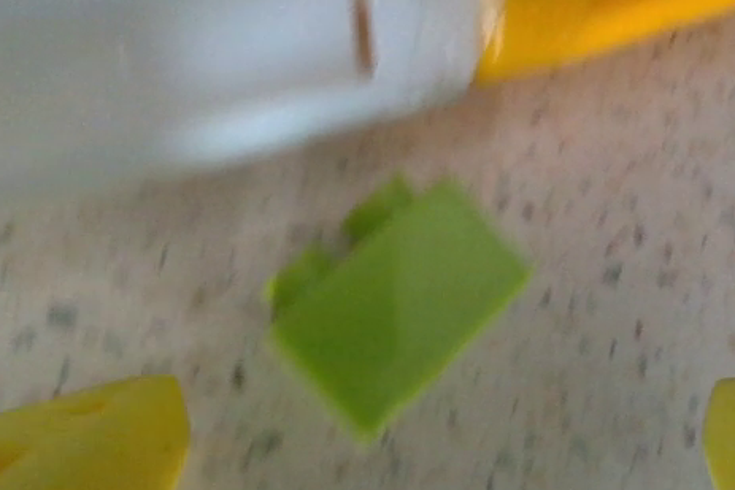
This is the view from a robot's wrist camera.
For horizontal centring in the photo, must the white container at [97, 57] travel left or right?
right
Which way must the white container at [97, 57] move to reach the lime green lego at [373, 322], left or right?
right
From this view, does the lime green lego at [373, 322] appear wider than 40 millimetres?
no
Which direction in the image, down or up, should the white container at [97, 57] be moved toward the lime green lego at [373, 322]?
down
